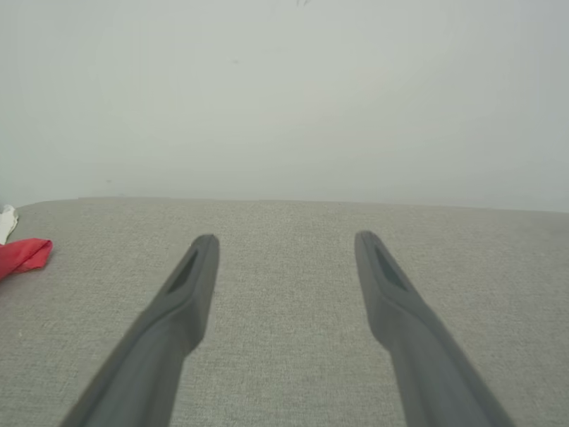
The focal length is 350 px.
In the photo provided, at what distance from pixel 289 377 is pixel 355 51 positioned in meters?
0.521

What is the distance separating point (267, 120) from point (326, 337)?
45.9cm

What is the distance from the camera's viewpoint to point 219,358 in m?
0.242

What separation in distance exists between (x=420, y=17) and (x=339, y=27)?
0.131 meters

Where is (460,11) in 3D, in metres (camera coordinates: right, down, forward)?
(0.280, -0.323, 0.533)

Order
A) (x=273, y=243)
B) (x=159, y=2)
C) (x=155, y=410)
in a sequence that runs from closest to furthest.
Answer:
1. (x=155, y=410)
2. (x=273, y=243)
3. (x=159, y=2)

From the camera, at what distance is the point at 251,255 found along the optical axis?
34.9 cm

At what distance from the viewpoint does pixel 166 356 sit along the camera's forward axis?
7.2 cm

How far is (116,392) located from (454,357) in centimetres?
6.2

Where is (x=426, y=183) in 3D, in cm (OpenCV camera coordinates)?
(28.1, -5.9, 66.9)

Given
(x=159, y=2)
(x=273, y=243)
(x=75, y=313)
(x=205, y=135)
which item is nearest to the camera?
(x=75, y=313)

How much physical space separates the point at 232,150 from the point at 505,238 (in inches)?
18.57

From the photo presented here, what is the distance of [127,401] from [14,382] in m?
0.238

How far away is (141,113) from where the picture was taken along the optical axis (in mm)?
635

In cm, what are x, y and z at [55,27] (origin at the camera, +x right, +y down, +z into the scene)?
(-37.7, -30.6, 57.4)

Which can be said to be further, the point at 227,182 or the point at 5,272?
the point at 227,182

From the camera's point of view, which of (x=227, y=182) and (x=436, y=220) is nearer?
(x=436, y=220)

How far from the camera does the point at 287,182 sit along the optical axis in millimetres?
683

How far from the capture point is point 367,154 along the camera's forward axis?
2.126ft

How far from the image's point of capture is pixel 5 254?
0.319m

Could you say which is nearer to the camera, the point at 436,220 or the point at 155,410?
the point at 155,410

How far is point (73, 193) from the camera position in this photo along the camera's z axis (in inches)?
28.26

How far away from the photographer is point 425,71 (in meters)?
0.575
